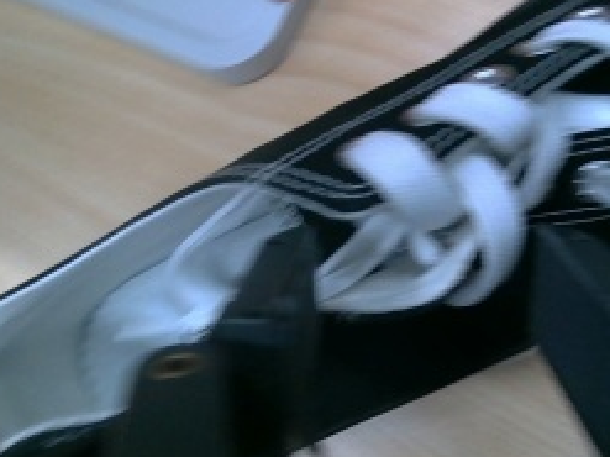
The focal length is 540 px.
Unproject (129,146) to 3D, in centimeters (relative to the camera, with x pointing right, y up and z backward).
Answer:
(-6.1, 2.9, -20.0)

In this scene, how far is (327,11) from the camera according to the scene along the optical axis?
0.187m

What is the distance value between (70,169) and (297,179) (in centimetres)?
12.4

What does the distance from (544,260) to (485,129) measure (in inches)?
1.23

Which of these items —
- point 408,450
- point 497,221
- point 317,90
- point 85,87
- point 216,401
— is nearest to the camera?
point 216,401

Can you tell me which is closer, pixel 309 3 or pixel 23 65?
pixel 309 3

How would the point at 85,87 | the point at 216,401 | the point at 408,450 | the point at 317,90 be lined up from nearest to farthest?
the point at 216,401 → the point at 408,450 → the point at 317,90 → the point at 85,87

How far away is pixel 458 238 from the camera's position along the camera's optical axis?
10.7cm

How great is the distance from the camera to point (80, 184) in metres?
0.203

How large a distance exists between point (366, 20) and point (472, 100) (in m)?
0.086

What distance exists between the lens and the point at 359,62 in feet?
0.593

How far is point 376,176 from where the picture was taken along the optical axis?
0.334 feet

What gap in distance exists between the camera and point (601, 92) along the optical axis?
0.124m

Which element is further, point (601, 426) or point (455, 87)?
point (455, 87)

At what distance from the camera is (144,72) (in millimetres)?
204

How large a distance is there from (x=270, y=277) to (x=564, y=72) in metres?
0.091

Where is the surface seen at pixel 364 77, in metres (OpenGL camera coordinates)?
(0.020, 0.051, -0.179)

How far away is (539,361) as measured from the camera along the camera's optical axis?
15.2 cm

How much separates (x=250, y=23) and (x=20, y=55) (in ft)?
0.311

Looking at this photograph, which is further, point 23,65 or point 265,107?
point 23,65

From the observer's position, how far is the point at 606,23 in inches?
4.76

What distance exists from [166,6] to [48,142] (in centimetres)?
6.6

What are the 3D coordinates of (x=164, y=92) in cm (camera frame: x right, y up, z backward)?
(-4.9, 4.9, -20.0)
